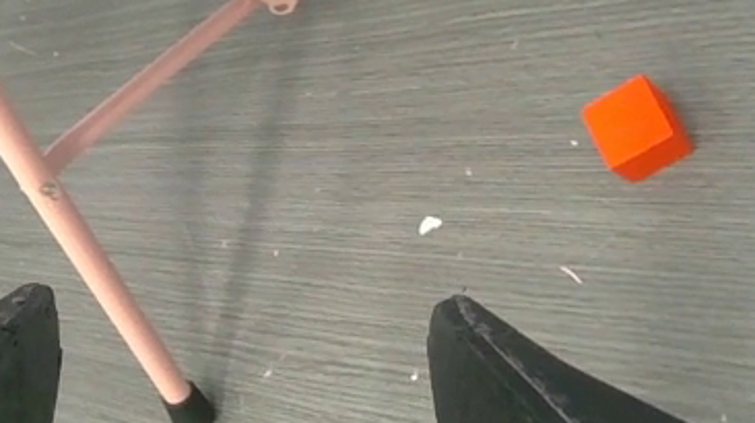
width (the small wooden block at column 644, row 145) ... 3 centimeters
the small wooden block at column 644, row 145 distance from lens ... 30 centimeters
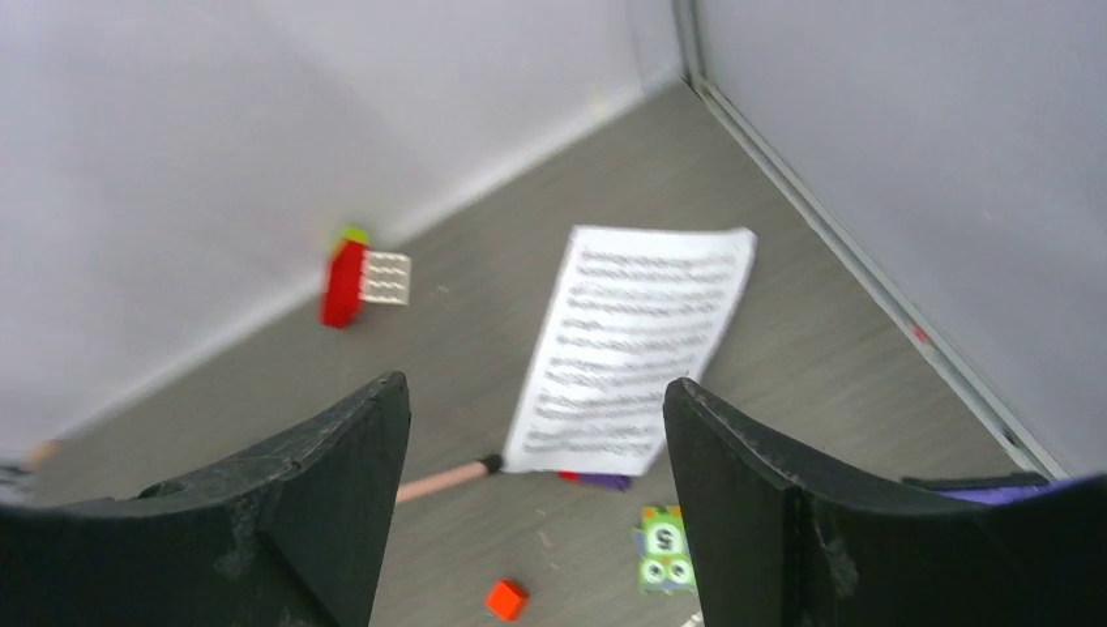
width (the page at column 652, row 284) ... 18 centimeters
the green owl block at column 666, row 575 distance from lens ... 47 centimeters
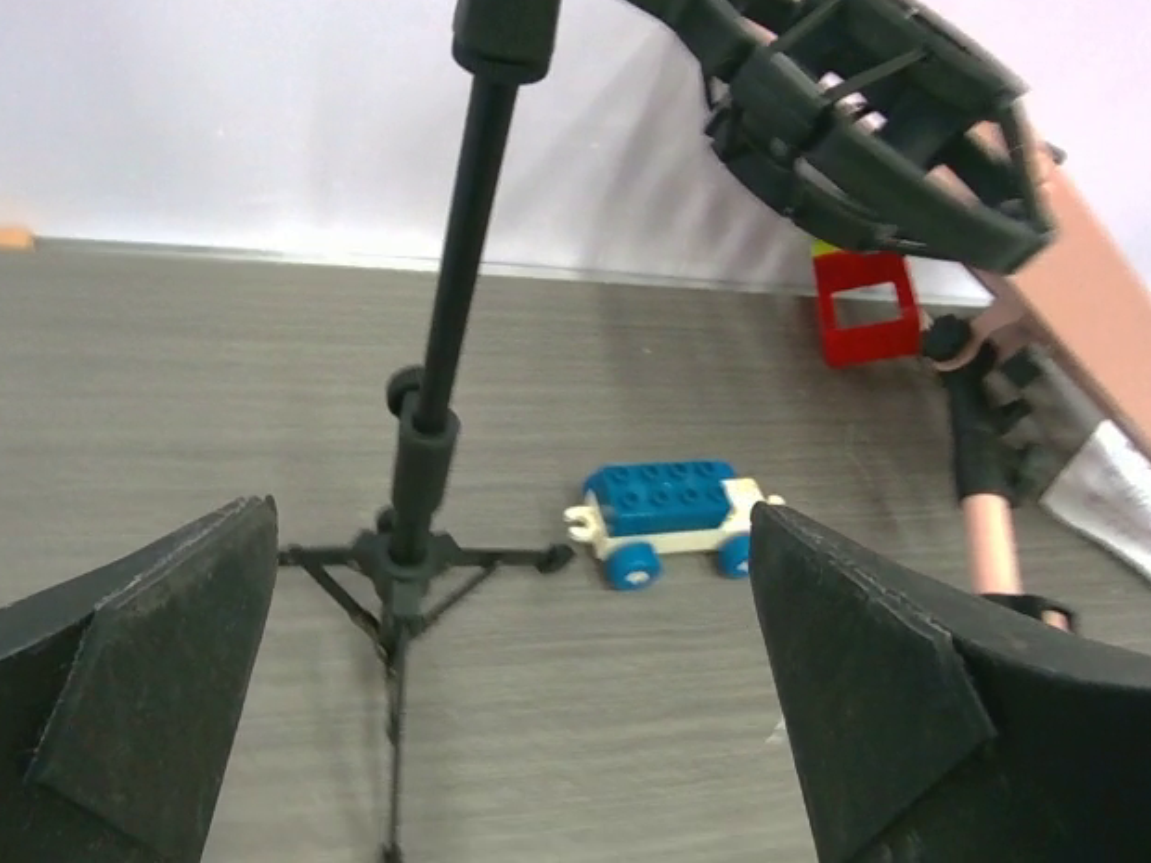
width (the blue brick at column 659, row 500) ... 4 centimeters
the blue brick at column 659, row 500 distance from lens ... 39 centimeters
